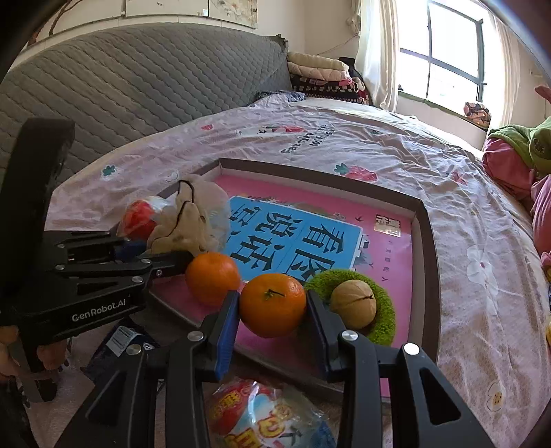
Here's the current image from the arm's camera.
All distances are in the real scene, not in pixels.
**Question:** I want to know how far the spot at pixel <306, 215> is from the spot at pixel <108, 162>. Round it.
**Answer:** Just about 57 centimeters.

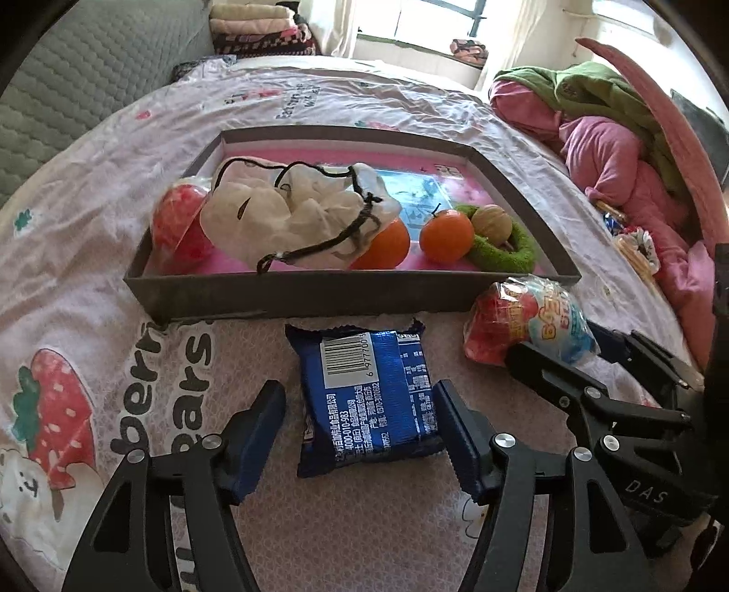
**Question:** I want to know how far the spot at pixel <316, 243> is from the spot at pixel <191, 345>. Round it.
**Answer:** Just about 9 centimeters.

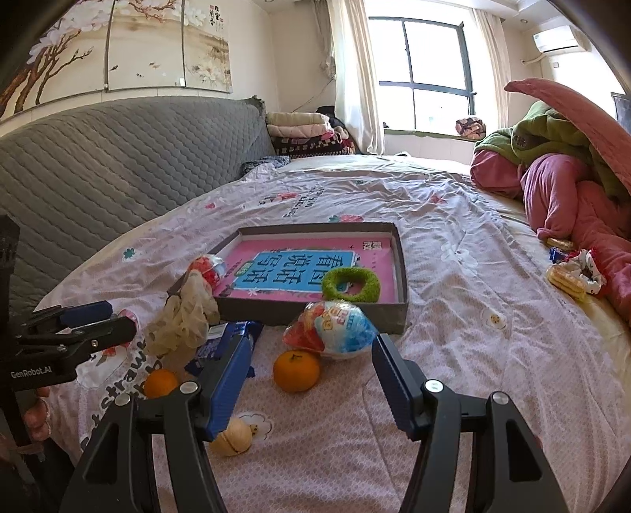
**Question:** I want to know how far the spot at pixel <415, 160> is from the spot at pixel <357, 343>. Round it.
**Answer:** Just about 155 centimeters.

